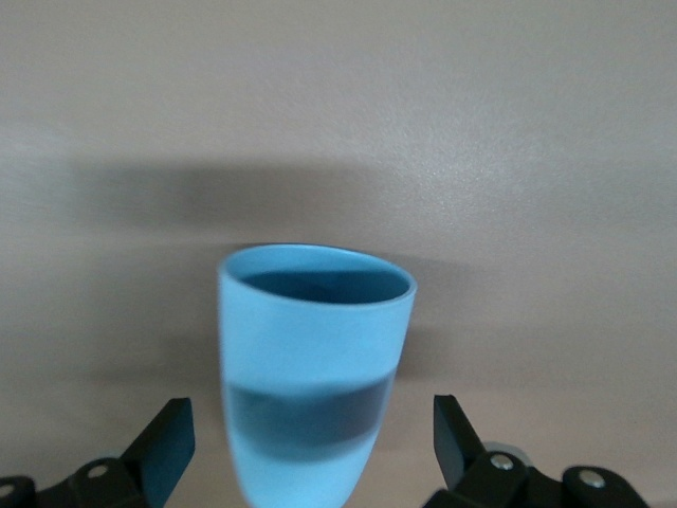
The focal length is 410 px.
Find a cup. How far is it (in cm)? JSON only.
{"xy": [313, 316], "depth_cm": 14.1}
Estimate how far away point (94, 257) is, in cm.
19.5
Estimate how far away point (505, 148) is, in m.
0.190
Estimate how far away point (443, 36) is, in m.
0.180
